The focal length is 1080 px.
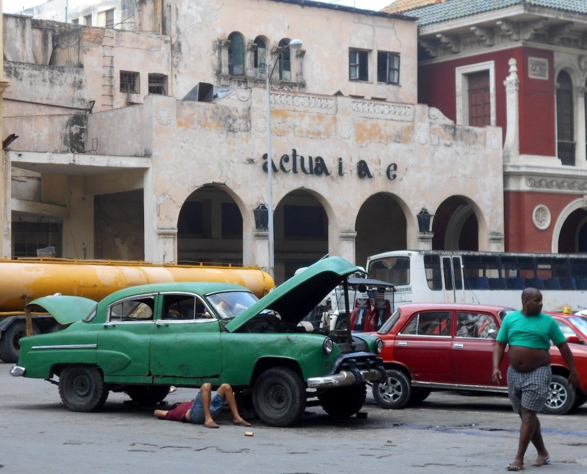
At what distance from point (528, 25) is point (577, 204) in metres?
7.28

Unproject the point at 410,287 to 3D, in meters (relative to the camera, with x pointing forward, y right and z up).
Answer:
(30.31, 3.29, -1.41)

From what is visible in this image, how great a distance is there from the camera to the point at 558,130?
41.2 m

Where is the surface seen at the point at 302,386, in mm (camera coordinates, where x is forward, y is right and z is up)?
(12734, 105, -1761)

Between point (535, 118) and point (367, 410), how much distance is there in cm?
2674

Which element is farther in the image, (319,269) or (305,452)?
(319,269)

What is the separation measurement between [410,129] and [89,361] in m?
25.1

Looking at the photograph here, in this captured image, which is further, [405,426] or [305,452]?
[405,426]

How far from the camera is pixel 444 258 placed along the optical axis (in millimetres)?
31094

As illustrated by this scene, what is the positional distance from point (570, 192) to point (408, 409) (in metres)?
27.7

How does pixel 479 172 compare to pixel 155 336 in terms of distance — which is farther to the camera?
pixel 479 172

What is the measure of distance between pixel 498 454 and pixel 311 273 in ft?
11.1

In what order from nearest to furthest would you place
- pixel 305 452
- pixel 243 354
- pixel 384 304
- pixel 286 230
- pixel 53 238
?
pixel 305 452 → pixel 243 354 → pixel 384 304 → pixel 53 238 → pixel 286 230

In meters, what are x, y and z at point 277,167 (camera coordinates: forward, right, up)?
(34.66, -0.53, 2.22)

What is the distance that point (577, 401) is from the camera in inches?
579

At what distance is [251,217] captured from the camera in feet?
112

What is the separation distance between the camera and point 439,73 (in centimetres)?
4266

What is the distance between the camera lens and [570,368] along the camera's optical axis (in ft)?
32.5

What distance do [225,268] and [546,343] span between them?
756 inches

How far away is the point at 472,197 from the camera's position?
128ft

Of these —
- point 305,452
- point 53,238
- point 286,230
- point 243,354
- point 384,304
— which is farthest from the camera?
point 286,230

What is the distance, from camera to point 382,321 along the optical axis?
92.7 ft

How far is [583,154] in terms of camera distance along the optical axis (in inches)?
1639
